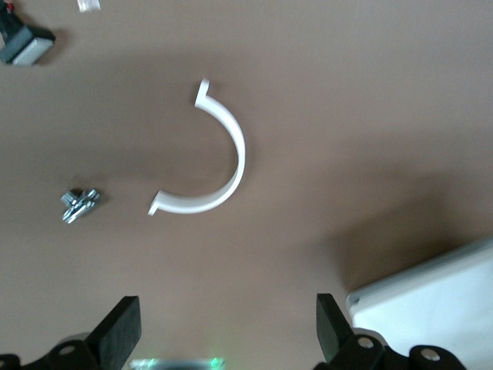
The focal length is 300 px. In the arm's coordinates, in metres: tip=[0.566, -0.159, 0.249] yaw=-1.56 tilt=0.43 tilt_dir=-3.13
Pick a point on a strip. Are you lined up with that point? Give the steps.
Strip: at (240, 154)
Where the gripper would land: (239, 142)
Offset right in the image ≈ 0.002 m
Offset up in the image ≈ -0.017 m
Image right, in the arm's axes = (cos(yaw), sin(yaw)) = (cos(-1.56), sin(-1.56)) = (0.011, -1.000)
Image up, in the arm's axes = (-sin(yaw), cos(yaw)) = (1.000, 0.011)
Move = offset right * image right + offset up * image up = 0.002 * (0.011, -1.000) + (-0.017) * (1.000, 0.011) = (-0.017, -0.002) m
New position = tip + move = (0.566, -0.159) + (-0.017, -0.002) = (0.549, -0.161) m
Distance to move = sqrt((-0.017)^2 + (-0.002)^2) = 0.017 m
Lined up (within 0.02 m)? 0.017 < 0.02, so yes
